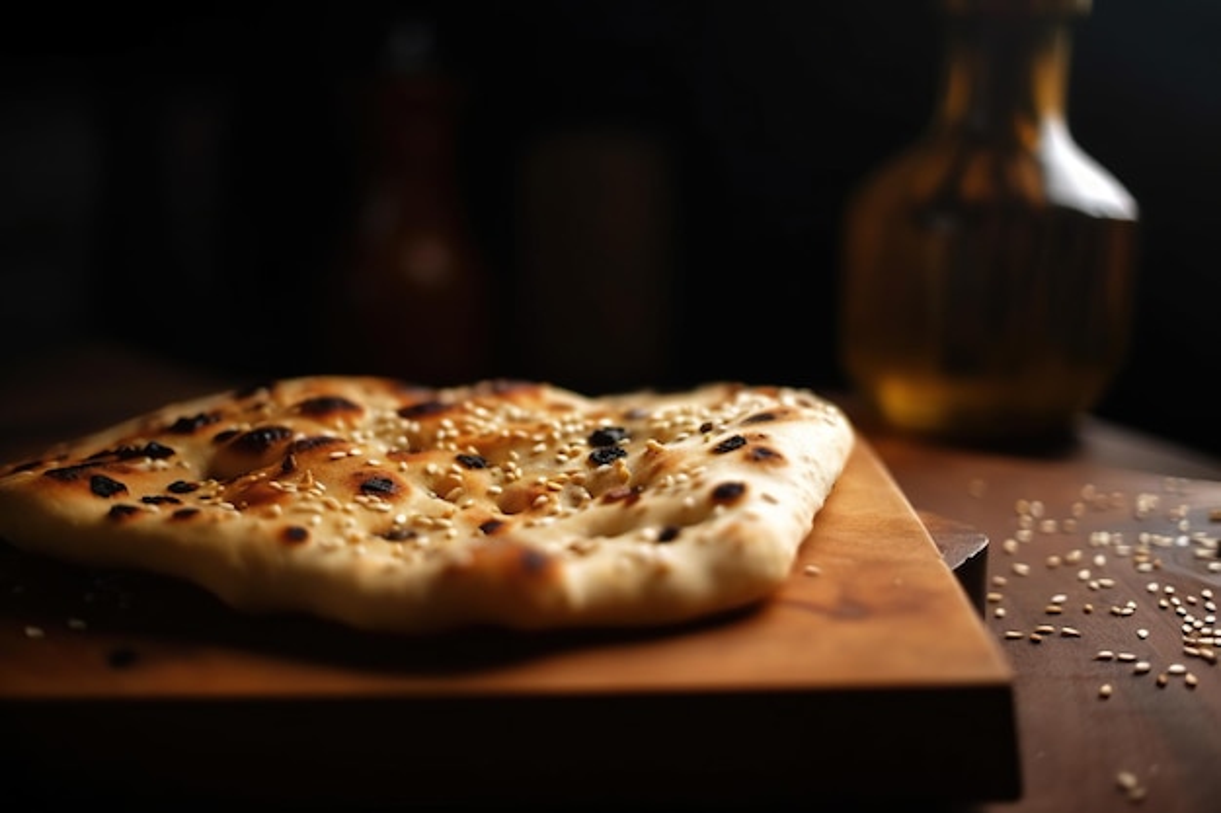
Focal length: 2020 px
Operator: how long the blurred jar at [414, 231] is?
Robot: ~0.190 m.
Operator: What's the distance to the blurred jar at [414, 231] from the camera position?
Robot: ~1.066 m.
